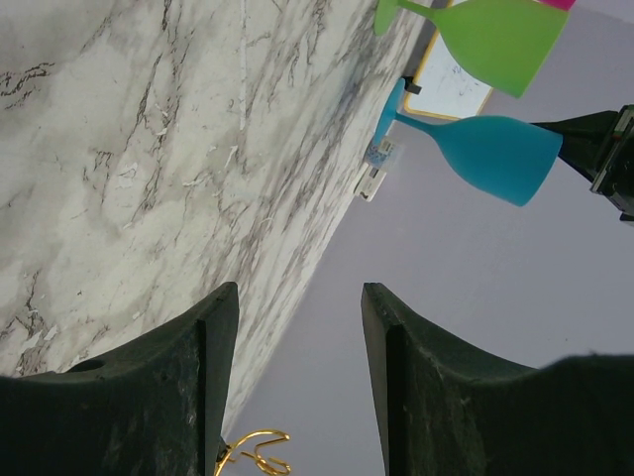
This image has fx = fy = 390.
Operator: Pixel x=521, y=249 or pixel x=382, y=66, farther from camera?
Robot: Pixel x=521, y=249
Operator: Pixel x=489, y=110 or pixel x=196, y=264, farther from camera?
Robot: Pixel x=489, y=110
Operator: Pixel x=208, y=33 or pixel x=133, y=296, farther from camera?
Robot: Pixel x=133, y=296
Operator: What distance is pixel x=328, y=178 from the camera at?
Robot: 54.5 cm
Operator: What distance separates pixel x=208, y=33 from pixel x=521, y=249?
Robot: 72.7 cm
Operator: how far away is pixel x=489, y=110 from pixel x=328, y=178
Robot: 43.0 cm
